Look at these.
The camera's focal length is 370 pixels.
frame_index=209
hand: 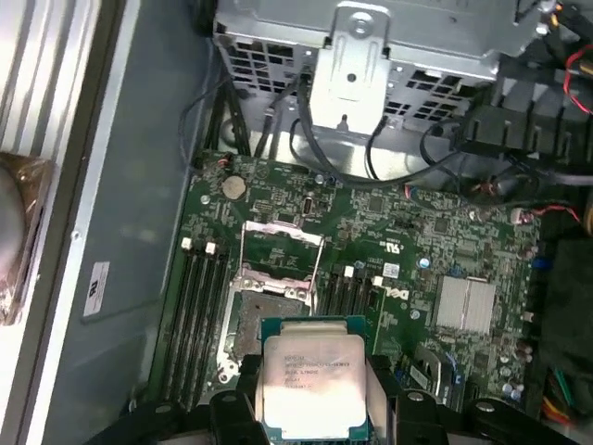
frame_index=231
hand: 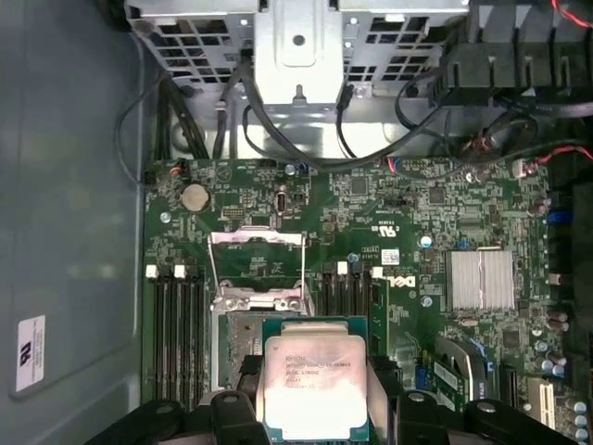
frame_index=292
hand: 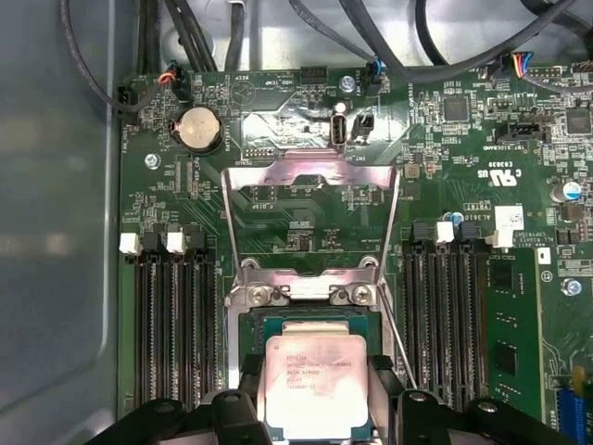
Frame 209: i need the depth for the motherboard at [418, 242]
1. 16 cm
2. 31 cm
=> 2
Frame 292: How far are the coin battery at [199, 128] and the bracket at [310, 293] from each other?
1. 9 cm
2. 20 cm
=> 1
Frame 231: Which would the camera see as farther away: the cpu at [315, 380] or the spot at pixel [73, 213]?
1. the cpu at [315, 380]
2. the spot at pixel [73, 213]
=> 2
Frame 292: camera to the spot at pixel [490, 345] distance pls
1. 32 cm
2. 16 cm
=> 2
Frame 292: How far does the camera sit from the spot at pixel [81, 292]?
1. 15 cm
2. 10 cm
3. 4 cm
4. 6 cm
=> 1
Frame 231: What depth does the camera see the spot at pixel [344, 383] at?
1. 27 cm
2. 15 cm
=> 2
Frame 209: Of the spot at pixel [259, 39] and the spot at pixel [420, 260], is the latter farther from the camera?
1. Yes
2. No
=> 1
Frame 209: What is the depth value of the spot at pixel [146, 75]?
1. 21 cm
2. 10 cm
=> 1
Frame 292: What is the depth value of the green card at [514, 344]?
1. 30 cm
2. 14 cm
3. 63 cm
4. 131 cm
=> 2
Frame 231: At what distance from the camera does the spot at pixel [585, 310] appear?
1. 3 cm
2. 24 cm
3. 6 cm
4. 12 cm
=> 2
